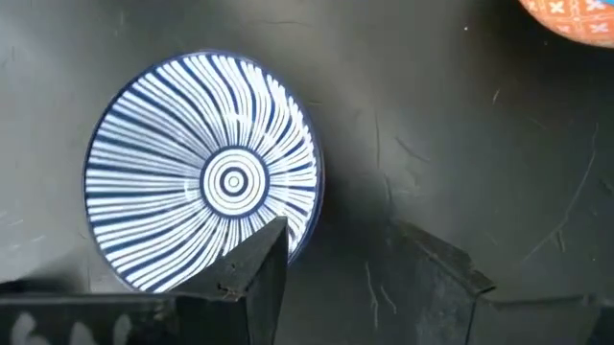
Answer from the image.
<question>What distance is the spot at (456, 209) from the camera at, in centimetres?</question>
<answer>Maybe 17.4 centimetres.</answer>
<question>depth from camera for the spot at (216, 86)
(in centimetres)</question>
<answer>16.7 centimetres, roughly.</answer>
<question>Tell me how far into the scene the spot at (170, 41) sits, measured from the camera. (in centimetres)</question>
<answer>About 21.2 centimetres.</answer>
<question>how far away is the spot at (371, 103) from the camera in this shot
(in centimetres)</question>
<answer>About 18.6 centimetres from the camera.</answer>
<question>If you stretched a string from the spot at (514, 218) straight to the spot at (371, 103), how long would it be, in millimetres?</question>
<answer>approx 102 millimetres</answer>
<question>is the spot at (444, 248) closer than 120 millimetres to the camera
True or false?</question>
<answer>True</answer>
